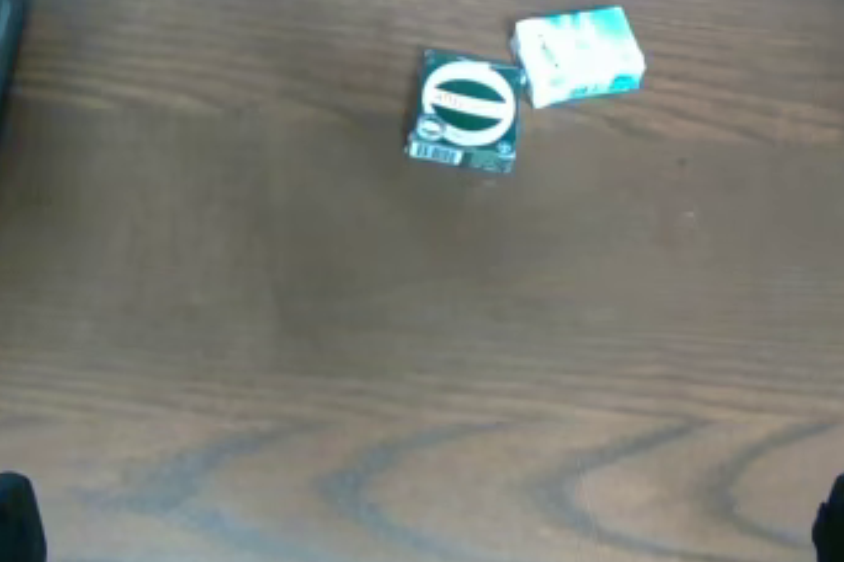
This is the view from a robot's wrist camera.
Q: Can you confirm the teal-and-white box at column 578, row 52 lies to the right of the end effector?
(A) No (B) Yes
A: (B) Yes
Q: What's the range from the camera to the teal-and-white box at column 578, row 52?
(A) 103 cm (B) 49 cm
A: (B) 49 cm
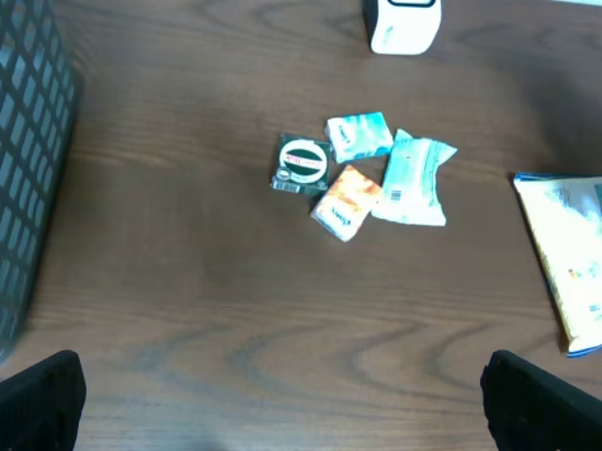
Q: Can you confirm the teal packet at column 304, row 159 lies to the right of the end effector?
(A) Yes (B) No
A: (A) Yes
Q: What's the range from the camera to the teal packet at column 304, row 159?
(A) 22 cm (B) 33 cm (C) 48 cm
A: (C) 48 cm
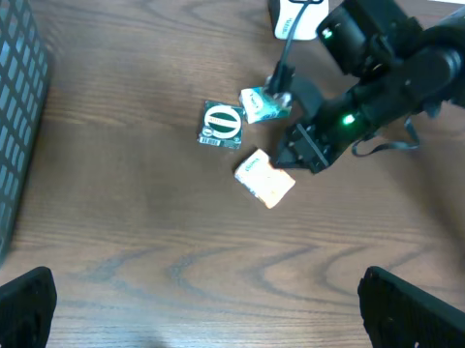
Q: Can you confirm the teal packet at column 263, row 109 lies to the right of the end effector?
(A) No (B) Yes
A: (B) Yes
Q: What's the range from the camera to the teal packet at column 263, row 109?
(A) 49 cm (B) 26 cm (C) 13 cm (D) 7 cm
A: (A) 49 cm
